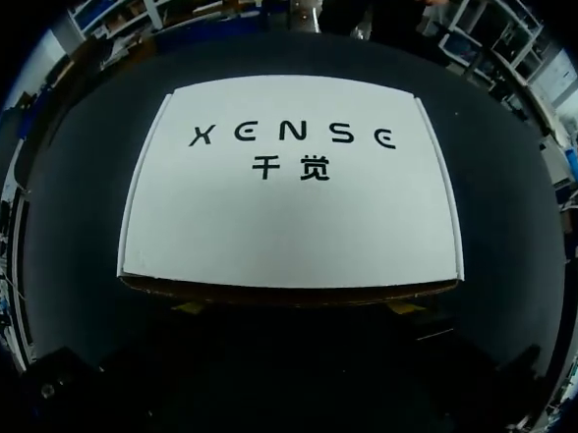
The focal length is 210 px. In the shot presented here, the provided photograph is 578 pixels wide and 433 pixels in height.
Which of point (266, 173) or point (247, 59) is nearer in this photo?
point (266, 173)

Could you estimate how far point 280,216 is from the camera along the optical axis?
0.089 m

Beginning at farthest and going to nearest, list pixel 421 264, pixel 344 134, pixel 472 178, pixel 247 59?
pixel 247 59 > pixel 472 178 > pixel 344 134 > pixel 421 264

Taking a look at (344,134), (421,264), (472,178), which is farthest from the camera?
(472,178)

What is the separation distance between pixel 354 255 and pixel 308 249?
0.020 meters

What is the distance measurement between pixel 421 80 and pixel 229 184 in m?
0.291

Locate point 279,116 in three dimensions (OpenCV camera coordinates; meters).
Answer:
(-0.006, -0.056, 0.107)

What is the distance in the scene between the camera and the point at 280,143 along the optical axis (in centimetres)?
10.1

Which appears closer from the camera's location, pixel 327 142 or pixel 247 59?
pixel 327 142

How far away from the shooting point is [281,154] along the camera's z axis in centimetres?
9.9

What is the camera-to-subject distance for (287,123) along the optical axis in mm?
105

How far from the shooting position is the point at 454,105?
186 mm

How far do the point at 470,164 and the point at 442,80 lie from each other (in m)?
0.167

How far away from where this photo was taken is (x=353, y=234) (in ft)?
0.284

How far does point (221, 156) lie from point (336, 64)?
0.202 metres

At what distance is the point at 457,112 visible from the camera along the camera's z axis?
0.598ft

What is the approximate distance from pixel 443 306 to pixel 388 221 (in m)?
0.111

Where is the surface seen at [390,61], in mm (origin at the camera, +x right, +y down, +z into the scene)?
(139, -223, 205)

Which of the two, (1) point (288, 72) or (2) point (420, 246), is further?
(1) point (288, 72)

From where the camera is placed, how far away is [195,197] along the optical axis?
0.093m

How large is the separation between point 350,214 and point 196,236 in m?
0.070

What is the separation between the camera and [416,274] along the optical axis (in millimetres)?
80

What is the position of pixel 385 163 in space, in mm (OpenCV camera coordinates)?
(50, -28, 97)
